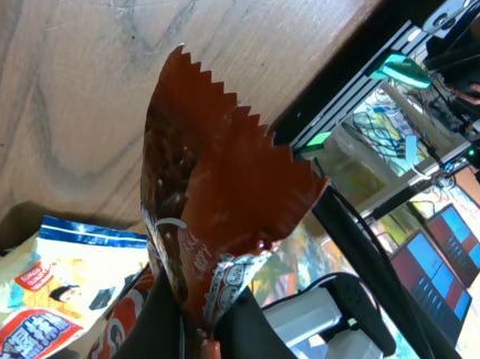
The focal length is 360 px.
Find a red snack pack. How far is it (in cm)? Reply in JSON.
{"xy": [230, 193], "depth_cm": 7.0}
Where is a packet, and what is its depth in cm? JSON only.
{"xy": [23, 305], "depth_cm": 23.9}
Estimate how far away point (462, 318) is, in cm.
146.3
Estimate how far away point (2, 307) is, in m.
0.242
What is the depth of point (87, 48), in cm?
14.3
